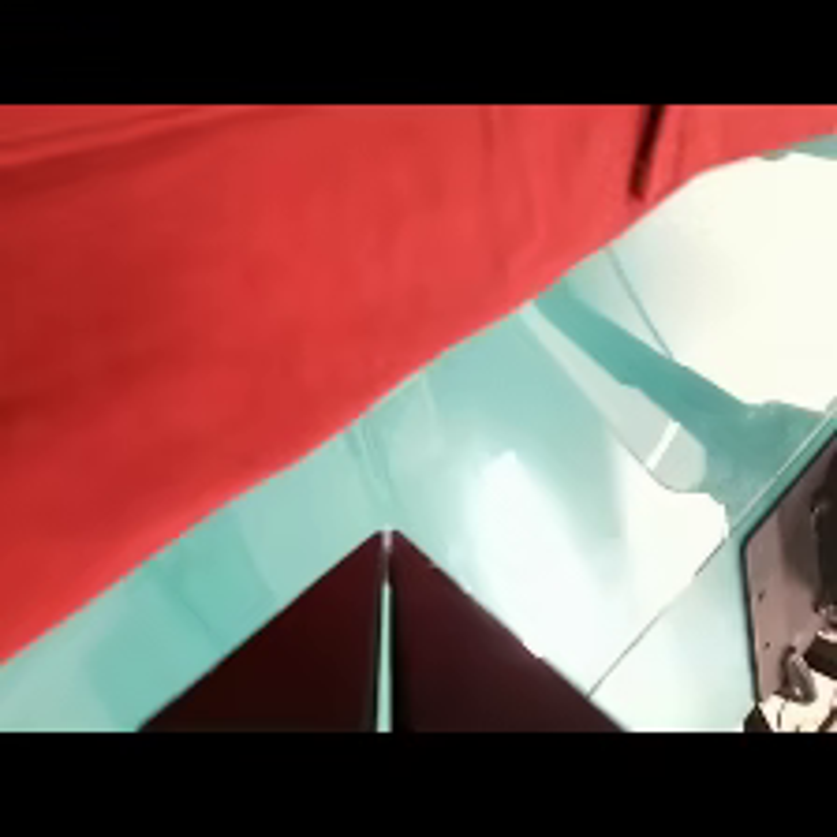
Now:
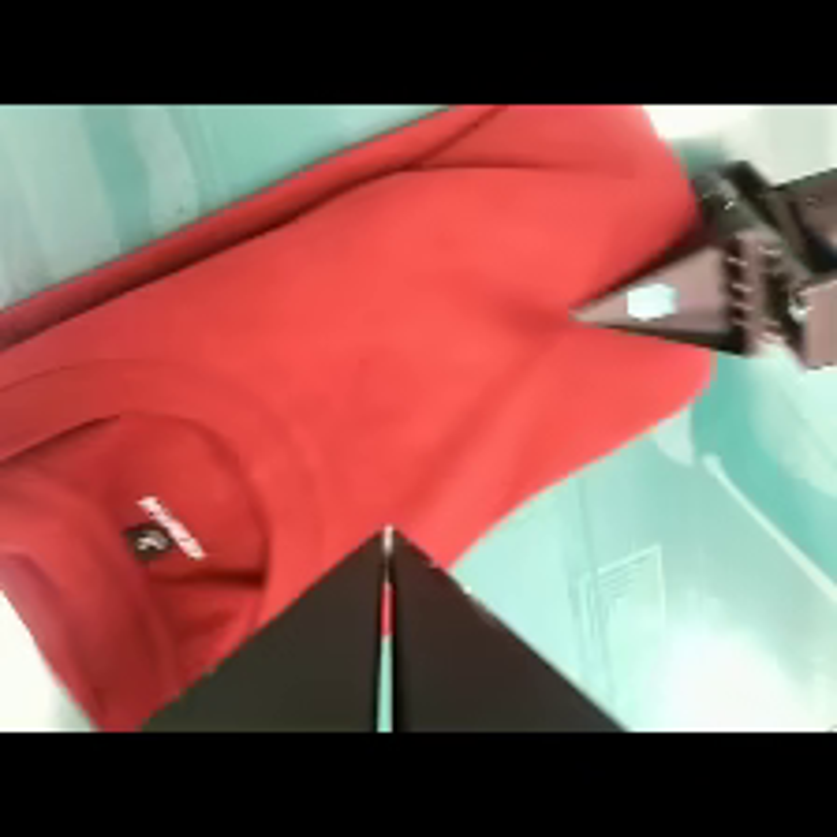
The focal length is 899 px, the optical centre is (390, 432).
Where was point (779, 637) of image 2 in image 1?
[559, 543]
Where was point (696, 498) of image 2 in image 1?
[439, 399]
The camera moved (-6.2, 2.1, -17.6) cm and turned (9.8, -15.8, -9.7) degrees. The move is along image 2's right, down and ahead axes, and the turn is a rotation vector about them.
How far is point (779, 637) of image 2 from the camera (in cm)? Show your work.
In image 1: (559, 543)
Lens distortion: small
Corrected for the turn = (559, 543) rotated by (-9.8, 15.8, 9.7) degrees = (811, 778)
Disparity in y = 778 - 637 = 141 px
Pixels from centre = 778 - 432 = 346 px
Depth = (focal length * move down - pixels from centre * move ahead) / disparity = (899 * 2.1 - 346 * (-17.6)) / 141 = (1887.9 - (-6089.6)) / 141 = 7977.5 / 141 = 56.6 cm
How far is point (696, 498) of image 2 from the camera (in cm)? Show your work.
In image 1: (439, 399)
Lens distortion: small
Corrected for the turn = (439, 399) rotated by (-9.8, 15.8, 9.7) degrees = (691, 588)
Disparity in y = 588 - 498 = 90 px
Pixels from centre = 588 - 432 = 156 px
Depth = (focal length * move down - pixels from centre * move ahead) / disparity = (899 * 2.1 - 156 * (-17.6)) / 90 = (1887.9 - (-2745.6)) / 90 = 4633.5 / 90 = 51.5 cm
